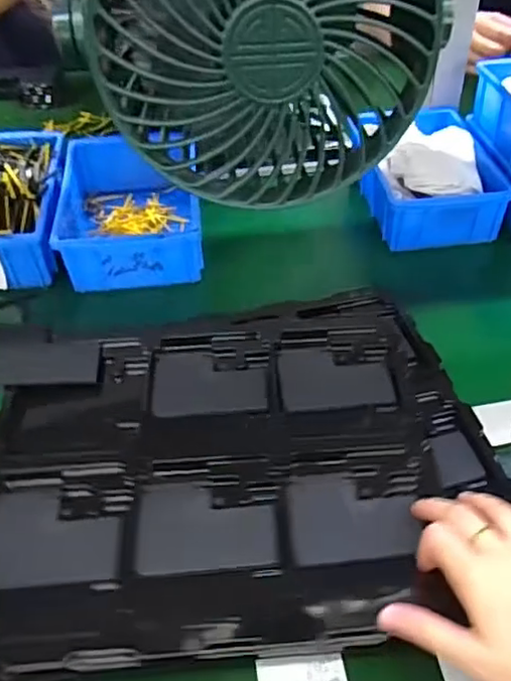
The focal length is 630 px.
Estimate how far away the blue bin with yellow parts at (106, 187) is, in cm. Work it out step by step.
Edge pixels: (118, 136), (118, 290)
Actual size ≈ 15.9 cm
Apparent size = 290 - 136 = 154 px
Depth = focal length · actual size / apparent size = 630 · 15.9 / 154 = 65.0 cm
